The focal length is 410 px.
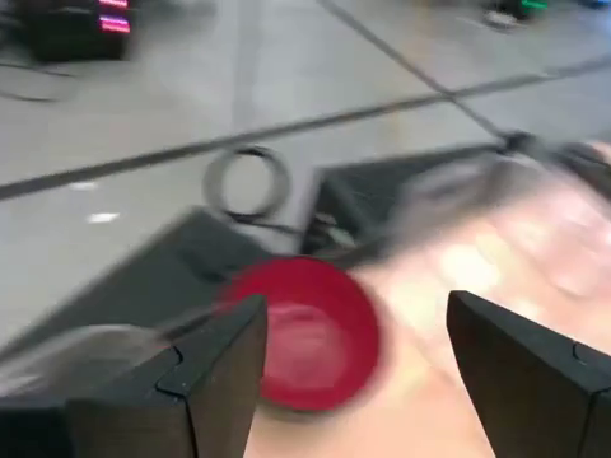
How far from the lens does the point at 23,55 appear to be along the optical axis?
6.148 ft

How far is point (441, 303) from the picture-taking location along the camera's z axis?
380 mm

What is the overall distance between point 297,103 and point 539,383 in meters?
2.177

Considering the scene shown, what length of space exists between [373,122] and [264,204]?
3.077 feet

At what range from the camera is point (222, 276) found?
2.417 ft

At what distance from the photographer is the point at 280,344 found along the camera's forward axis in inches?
11.01

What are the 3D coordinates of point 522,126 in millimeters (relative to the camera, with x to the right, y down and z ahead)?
(1349, -636, 2517)

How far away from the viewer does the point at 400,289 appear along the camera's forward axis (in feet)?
1.249

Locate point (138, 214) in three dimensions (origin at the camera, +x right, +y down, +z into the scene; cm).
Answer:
(-57.3, -5.0, 142.6)

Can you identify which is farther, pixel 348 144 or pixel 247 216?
pixel 348 144

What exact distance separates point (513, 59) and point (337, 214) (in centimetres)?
317.8

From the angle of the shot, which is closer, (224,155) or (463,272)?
(463,272)

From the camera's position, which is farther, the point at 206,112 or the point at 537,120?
the point at 537,120

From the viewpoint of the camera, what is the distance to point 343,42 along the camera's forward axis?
2781 mm

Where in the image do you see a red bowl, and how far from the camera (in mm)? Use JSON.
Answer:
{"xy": [307, 332], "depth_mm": 287}

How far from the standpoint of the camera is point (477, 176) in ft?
1.623

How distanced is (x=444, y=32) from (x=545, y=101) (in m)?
1.021

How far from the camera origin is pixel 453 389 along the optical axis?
0.325m
